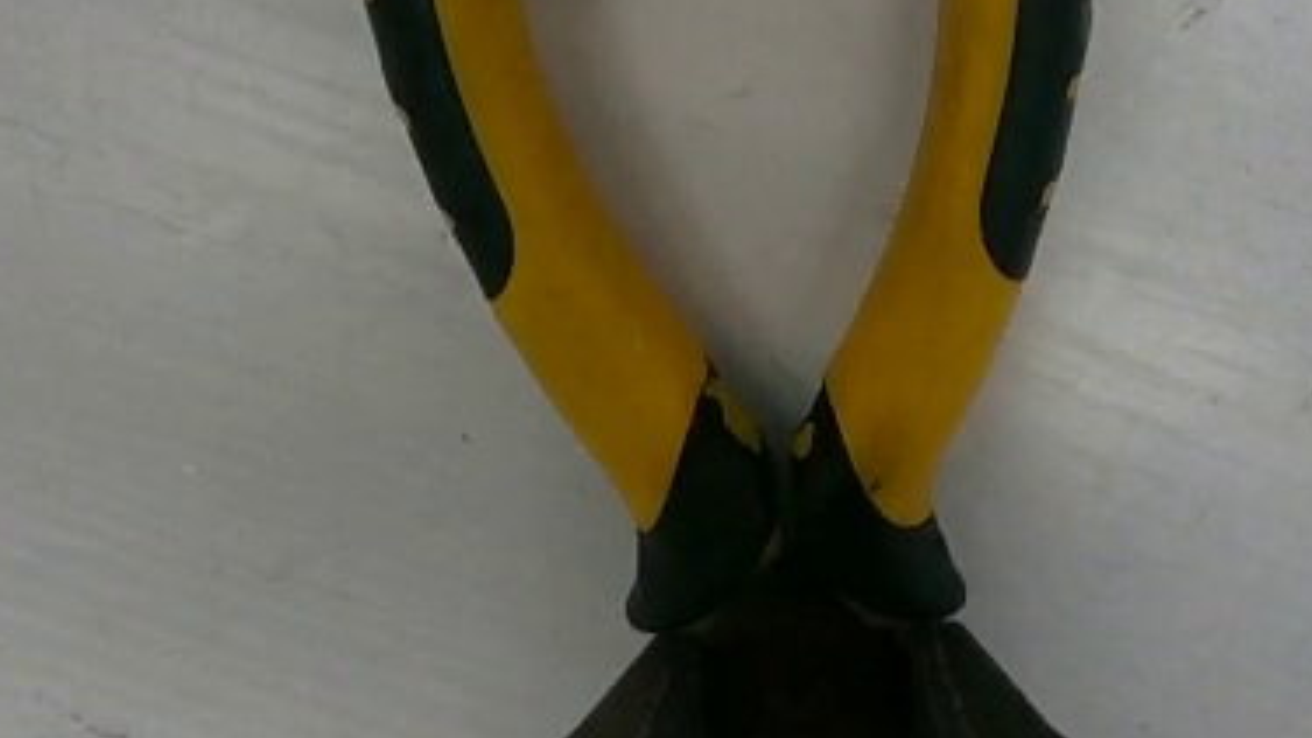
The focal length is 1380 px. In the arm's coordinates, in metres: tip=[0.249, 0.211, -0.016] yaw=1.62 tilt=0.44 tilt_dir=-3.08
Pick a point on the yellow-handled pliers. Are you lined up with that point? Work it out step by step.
Yellow-handled pliers: pixel (809, 557)
Spot straight below the gripper: (796, 659)
Gap right in the image ≈ 0.002 m
Gap up in the image ≈ 0.018 m
Image right, in the arm's axes = (cos(yaw), sin(yaw)) = (cos(1.62), sin(1.62)) = (-0.049, 0.999)
Image up, in the arm's axes = (-sin(yaw), cos(yaw)) = (-0.999, -0.049)
Move = gap right * image right + gap up * image up = 0.002 * (-0.049, 0.999) + 0.018 * (-0.999, -0.049) = (-0.018, 0.001) m
New position = tip + move = (0.249, 0.211) + (-0.018, 0.001) = (0.231, 0.212) m
Length of the move = sqrt((-0.018)^2 + 0.001^2) = 0.018 m
Lined up (within 0.02 m)? 0.018 < 0.02, so yes
